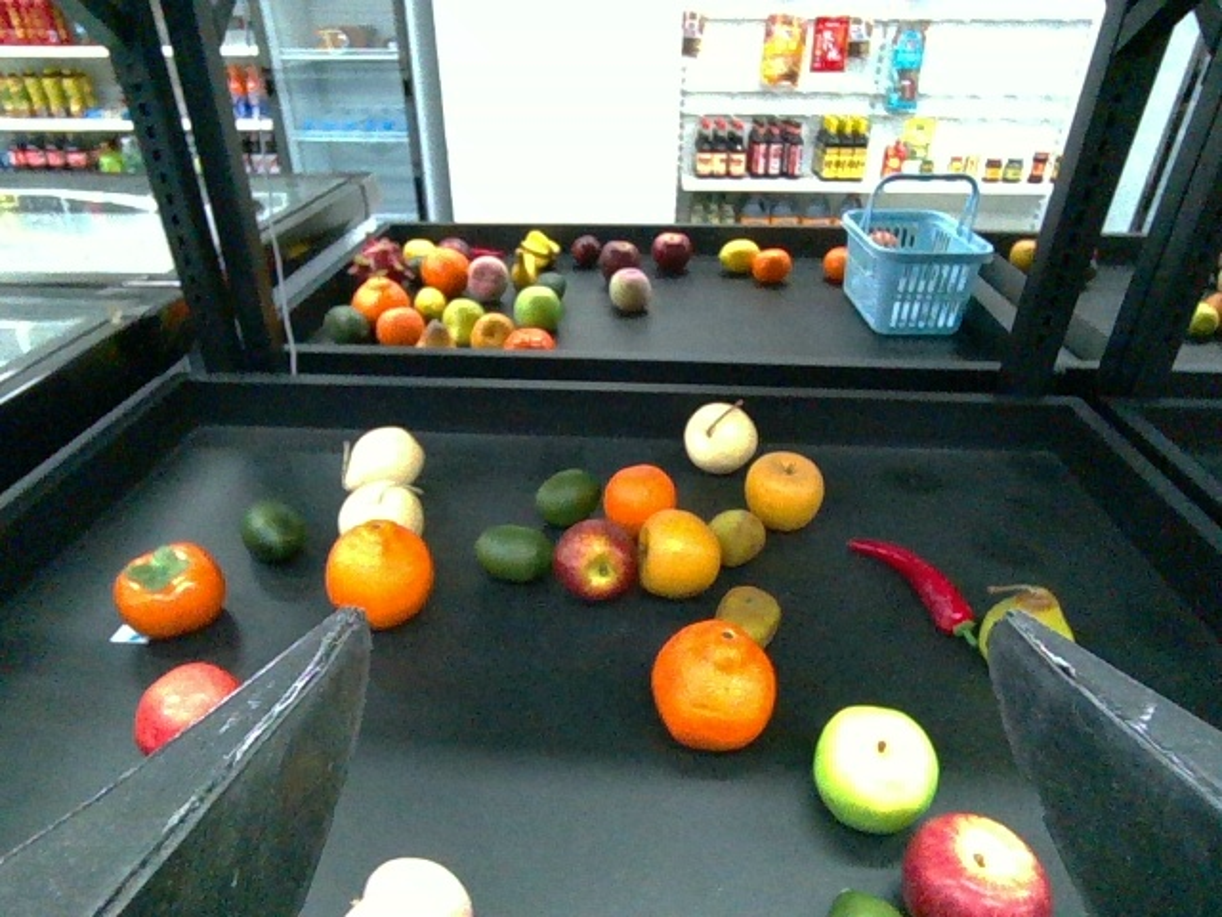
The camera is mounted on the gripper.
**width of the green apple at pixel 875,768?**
about 8.7 centimetres

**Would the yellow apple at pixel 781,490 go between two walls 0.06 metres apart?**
no

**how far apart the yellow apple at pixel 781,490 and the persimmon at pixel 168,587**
about 60.8 centimetres

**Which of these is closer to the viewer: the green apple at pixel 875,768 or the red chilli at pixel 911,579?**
the green apple

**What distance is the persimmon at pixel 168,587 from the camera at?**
about 67.1 centimetres

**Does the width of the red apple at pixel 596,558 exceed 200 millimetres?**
no

